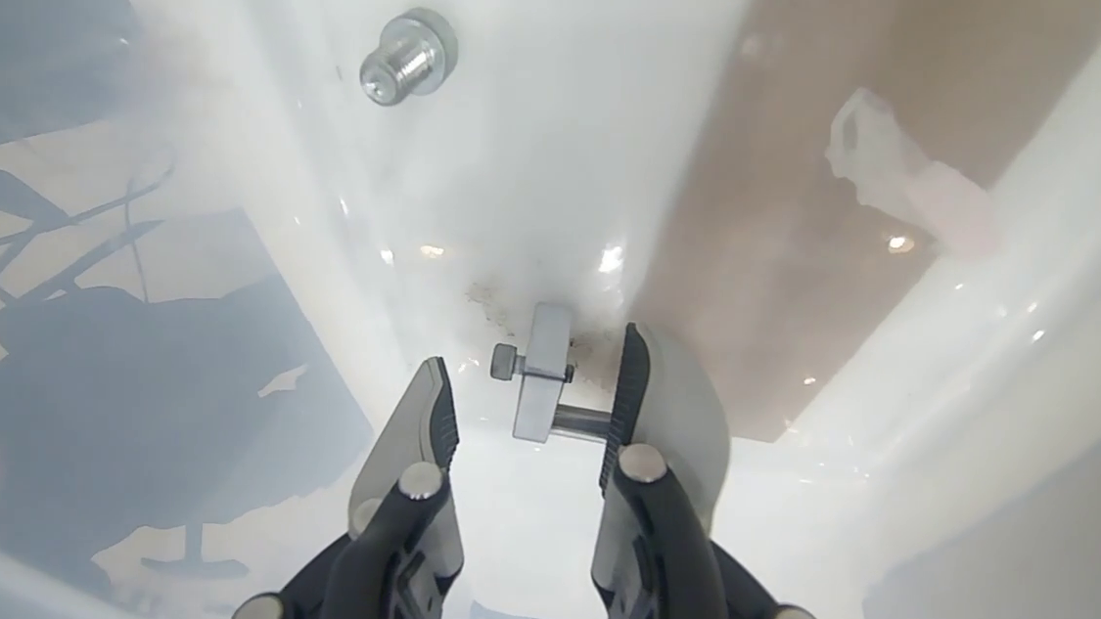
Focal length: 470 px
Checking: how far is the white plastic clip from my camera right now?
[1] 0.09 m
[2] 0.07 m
[1] 0.09 m
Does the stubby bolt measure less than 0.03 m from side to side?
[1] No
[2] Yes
[2] Yes
